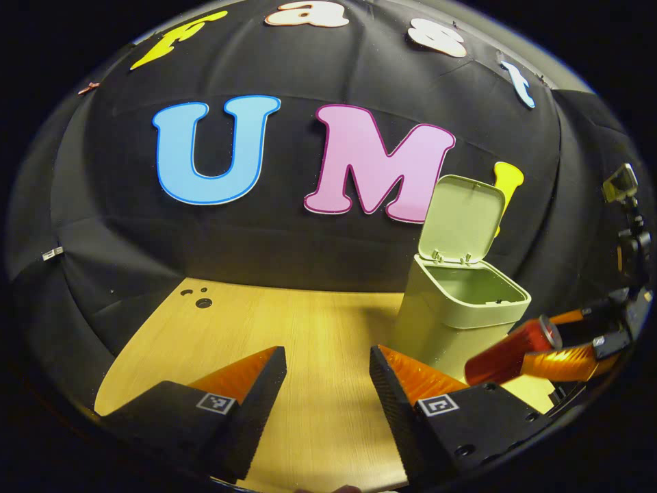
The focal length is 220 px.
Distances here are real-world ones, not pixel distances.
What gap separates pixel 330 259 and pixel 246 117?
1.559 ft

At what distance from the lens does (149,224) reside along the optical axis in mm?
471

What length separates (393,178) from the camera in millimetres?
503

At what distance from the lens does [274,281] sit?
0.65 m

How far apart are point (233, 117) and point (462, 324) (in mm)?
618

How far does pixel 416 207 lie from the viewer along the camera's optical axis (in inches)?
21.38

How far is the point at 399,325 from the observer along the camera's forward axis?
43.6 cm

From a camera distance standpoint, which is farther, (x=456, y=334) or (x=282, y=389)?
(x=282, y=389)

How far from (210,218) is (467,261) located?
63.4cm

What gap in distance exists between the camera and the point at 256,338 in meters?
0.46

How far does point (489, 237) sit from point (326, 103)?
0.50m

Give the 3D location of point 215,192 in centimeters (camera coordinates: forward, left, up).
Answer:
(46.2, 27.0, 15.0)

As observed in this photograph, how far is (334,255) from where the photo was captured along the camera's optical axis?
0.61 m

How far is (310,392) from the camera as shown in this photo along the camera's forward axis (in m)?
0.33

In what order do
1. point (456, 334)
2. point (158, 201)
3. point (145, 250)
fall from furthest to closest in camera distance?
point (145, 250), point (158, 201), point (456, 334)

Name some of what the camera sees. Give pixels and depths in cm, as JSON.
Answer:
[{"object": "bin", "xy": [434, 329], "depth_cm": 27.8}, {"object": "tabletop", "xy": [298, 322], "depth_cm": 54.5}]

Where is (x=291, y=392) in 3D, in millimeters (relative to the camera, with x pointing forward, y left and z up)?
(326, 70, -315)

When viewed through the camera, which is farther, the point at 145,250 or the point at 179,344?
the point at 145,250
